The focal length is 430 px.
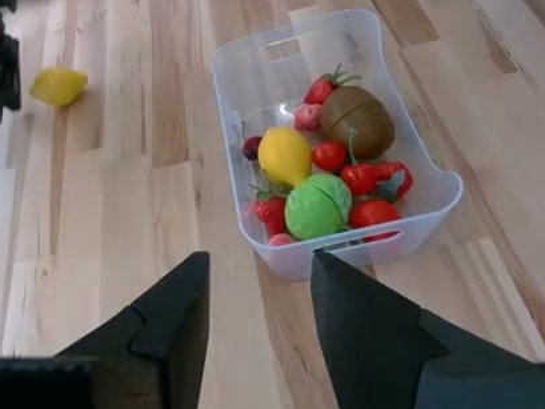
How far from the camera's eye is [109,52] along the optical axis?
0.495 m

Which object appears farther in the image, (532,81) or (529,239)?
(532,81)

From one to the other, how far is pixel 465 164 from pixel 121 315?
0.348 m

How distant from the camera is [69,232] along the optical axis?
0.381 m

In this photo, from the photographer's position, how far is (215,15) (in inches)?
19.63

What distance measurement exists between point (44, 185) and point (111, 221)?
3.68 inches

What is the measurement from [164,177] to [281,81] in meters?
0.147

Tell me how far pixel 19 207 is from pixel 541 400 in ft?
1.486

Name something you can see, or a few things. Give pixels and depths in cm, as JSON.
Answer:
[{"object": "brown kiwi", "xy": [356, 119], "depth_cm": 33.8}, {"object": "yellow lemon", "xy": [285, 156], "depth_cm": 34.5}]

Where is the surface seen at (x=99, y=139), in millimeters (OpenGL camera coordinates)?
(-180, 68, -431)

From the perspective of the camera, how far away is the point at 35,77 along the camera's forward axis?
451 millimetres

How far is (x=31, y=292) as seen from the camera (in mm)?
356

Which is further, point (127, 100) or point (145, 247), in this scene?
point (127, 100)

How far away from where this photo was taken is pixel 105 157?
41.8 cm

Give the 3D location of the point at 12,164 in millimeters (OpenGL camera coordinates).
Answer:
(-276, 42, -431)

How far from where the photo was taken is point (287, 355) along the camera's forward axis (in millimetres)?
308

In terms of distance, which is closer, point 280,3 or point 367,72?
point 367,72

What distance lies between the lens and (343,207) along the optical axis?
31.1 centimetres
